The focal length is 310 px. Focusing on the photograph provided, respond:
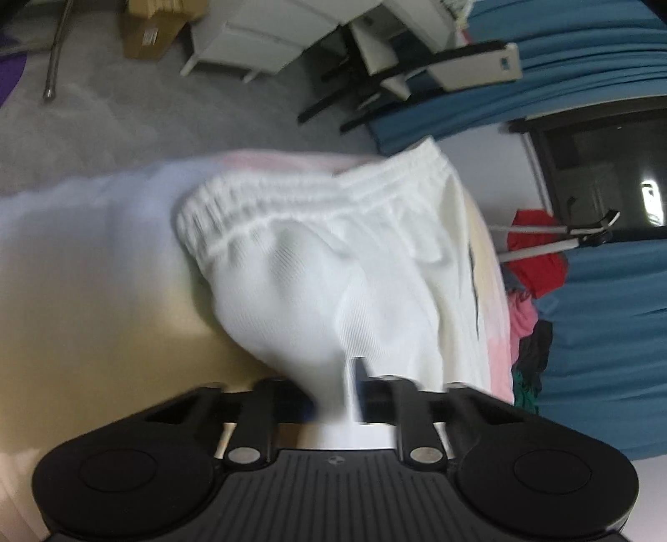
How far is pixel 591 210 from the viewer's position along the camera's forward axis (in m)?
1.314

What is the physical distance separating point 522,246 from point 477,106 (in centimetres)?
82.1

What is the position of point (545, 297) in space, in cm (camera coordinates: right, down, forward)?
(123.4, 4.2, 150.7)

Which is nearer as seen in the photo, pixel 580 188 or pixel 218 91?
pixel 218 91

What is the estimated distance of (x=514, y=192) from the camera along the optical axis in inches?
59.52

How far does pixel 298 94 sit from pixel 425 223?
1.300m

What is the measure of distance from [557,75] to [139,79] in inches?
75.47

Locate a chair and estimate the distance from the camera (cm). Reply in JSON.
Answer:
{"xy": [438, 70], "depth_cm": 94.4}

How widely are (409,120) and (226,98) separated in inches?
43.19

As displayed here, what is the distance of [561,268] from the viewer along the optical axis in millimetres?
1196

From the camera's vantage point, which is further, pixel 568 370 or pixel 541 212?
pixel 568 370

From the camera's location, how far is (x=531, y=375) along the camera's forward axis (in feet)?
4.559

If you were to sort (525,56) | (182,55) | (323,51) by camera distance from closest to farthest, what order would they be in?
(182,55) < (525,56) < (323,51)

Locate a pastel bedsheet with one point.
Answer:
[84, 300]

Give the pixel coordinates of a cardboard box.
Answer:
(150, 25)

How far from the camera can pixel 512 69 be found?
87.0 centimetres

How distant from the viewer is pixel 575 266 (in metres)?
1.352

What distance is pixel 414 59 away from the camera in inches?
35.93

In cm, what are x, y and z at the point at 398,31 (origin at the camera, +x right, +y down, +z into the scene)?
(39.7, -150.1, 134.1)

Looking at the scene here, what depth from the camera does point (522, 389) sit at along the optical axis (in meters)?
1.368
